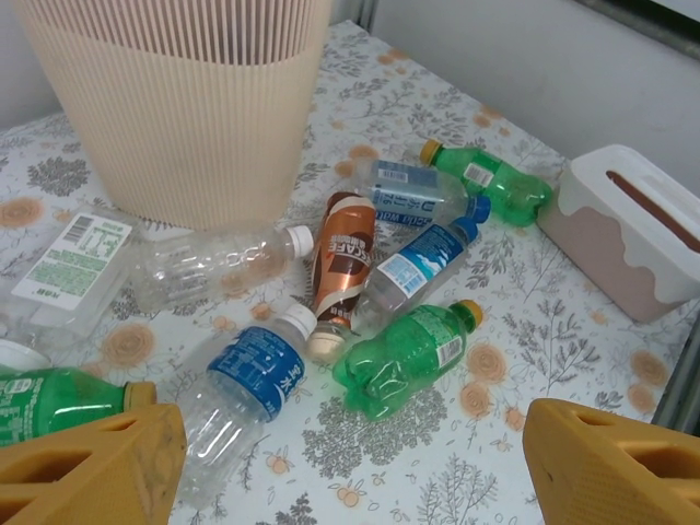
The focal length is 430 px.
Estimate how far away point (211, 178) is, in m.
0.39
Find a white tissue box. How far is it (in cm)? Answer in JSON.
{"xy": [634, 230], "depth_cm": 43.4}
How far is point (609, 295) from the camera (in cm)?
48.6
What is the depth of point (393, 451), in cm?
35.2
